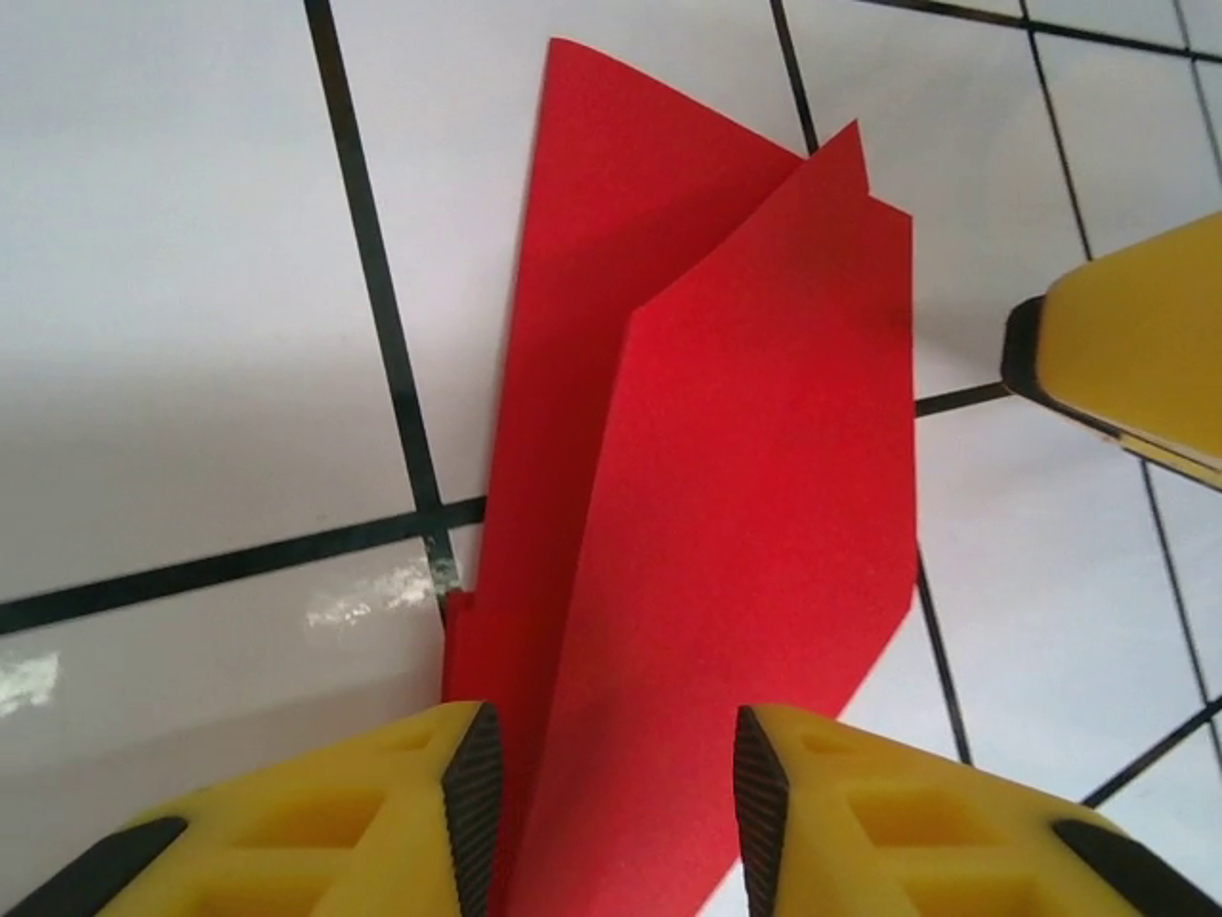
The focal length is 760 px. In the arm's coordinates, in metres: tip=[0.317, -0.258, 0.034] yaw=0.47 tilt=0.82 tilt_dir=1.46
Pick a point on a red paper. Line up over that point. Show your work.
Red paper: pixel (749, 568)
Going straight down, the gripper lands at: (543, 717)
Offset right in the picture ≈ 0.040 m
Offset up in the picture ≈ 0.023 m
Picture right, in the arm's axes = (cos(yaw), sin(yaw)) = (cos(0.47), sin(0.47)) = (0.892, 0.453)
Picture up, in the arm's axes = (-sin(yaw), cos(yaw)) = (-0.453, 0.892)
Move = offset right · picture right + offset up · picture up = 0.040 · (0.892, 0.453) + 0.023 · (-0.453, 0.892) = (0.025, 0.039) m
New position = tip + move = (0.317, -0.258) + (0.025, 0.039) = (0.342, -0.219) m
Length of the move = √(0.025² + 0.039²) = 0.046 m
Lined up already (within 0.02 m)? 0.046 ≥ 0.02, so no
